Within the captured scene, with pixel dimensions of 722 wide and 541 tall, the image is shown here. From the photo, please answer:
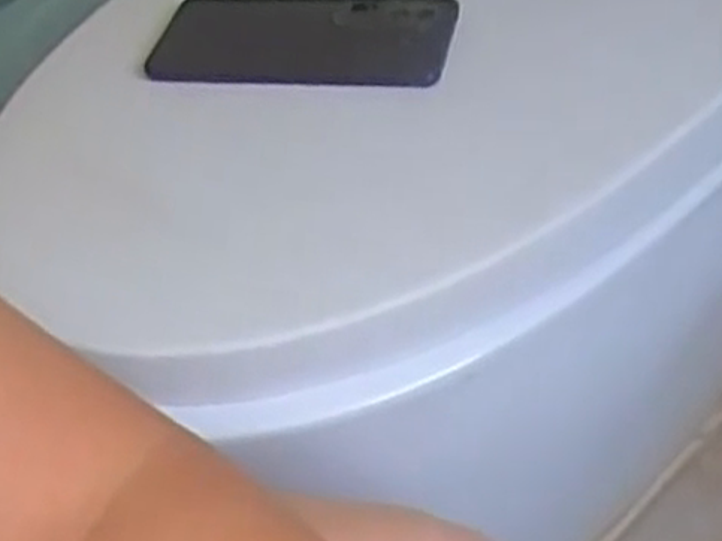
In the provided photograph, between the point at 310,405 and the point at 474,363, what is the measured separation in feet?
0.246

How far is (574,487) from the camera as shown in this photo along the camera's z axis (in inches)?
29.32

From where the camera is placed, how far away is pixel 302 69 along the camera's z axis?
1.852ft

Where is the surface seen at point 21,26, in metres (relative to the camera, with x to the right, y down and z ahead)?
(-0.316, -0.227, 0.989)

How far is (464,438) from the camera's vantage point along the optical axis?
550 mm

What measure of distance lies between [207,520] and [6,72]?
82.4cm

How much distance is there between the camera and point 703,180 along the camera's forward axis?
53.8 cm

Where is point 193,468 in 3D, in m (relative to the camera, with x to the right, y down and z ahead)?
(-0.045, 0.052, 0.293)

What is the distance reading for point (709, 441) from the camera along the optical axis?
911mm

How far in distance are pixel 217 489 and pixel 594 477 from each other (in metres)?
0.521

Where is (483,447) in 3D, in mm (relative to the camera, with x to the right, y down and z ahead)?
(62, 90, 578)

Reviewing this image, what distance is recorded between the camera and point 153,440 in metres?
0.296

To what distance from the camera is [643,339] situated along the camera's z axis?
64.6 cm

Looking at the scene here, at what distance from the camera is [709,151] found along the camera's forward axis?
53.3 centimetres

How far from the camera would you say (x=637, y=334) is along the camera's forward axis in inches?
24.83
